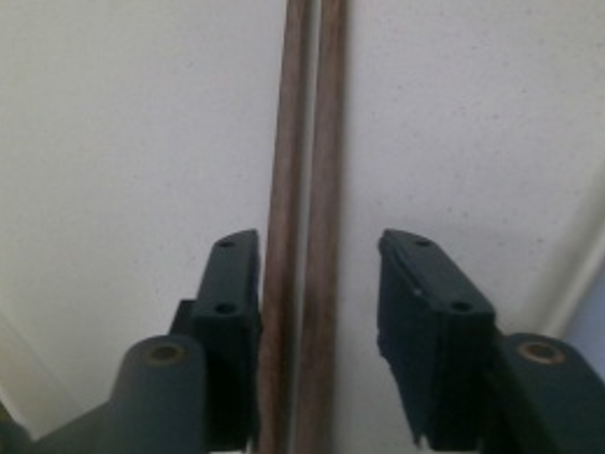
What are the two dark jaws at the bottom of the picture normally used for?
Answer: They are used for gripping and holding objects.
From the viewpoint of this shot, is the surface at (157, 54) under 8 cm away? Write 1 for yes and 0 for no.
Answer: 0
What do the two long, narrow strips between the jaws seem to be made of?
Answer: Wood or a wood-look material
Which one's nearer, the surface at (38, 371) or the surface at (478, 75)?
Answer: The surface at (478, 75).
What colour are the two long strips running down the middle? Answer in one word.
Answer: Brown
